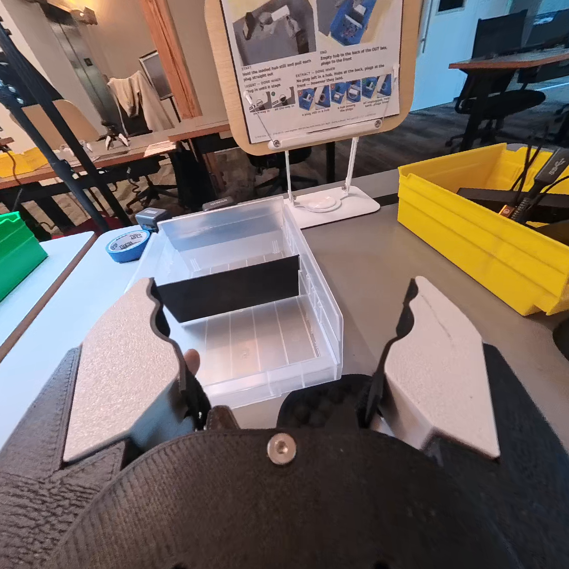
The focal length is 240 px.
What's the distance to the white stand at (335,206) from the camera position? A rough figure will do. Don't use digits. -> Twenty-two inches.
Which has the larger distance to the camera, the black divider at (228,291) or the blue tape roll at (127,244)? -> The blue tape roll.
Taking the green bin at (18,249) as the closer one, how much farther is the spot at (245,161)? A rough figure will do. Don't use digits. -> One hundred twenty inches.
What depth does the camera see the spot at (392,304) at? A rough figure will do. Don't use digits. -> Thirteen inches.
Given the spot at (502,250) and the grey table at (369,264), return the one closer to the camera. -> The spot at (502,250).
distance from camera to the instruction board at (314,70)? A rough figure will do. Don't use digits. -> Sixteen inches.
